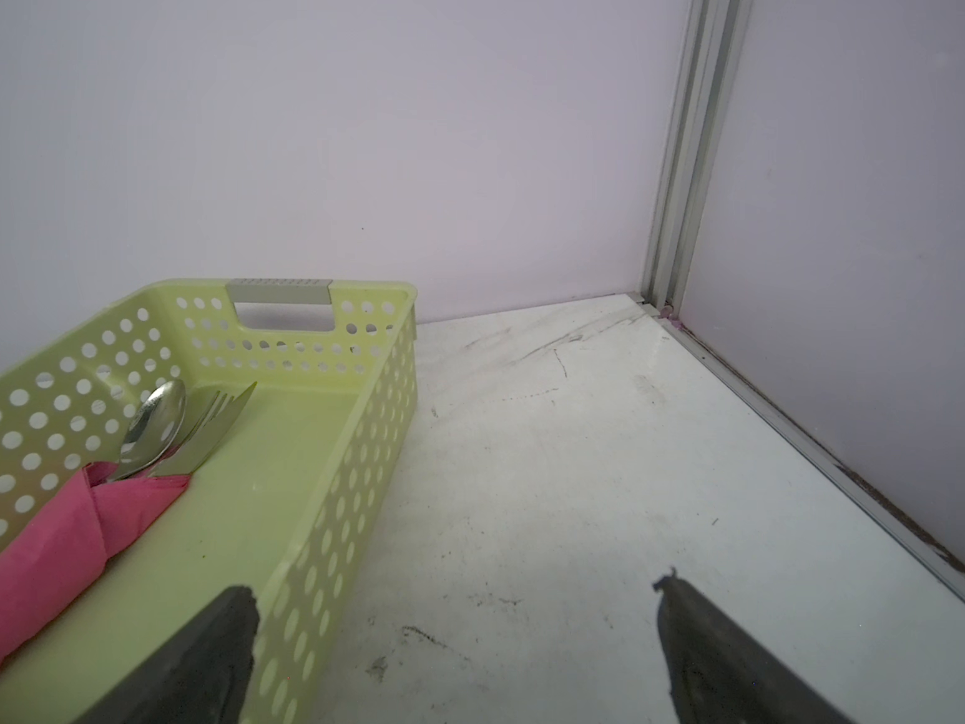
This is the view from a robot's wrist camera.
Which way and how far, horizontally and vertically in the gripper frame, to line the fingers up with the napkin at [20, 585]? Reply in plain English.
Move the gripper 188mm to the left and 78mm down.
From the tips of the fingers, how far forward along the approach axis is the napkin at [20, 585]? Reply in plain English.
65mm.
